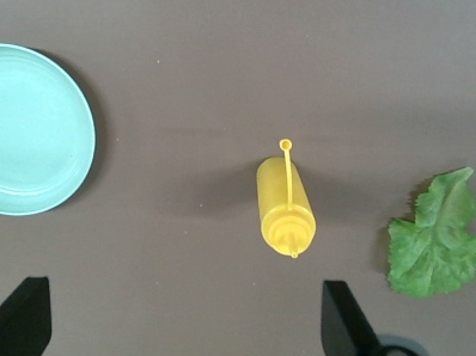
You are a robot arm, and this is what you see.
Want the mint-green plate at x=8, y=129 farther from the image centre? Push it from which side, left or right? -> Right.
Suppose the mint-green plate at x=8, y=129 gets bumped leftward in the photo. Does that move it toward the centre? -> No.
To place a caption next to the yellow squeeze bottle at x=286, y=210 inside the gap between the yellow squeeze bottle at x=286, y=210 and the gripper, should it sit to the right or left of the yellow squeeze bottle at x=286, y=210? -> Left.
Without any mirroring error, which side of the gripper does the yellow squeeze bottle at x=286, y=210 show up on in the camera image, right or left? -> Right.
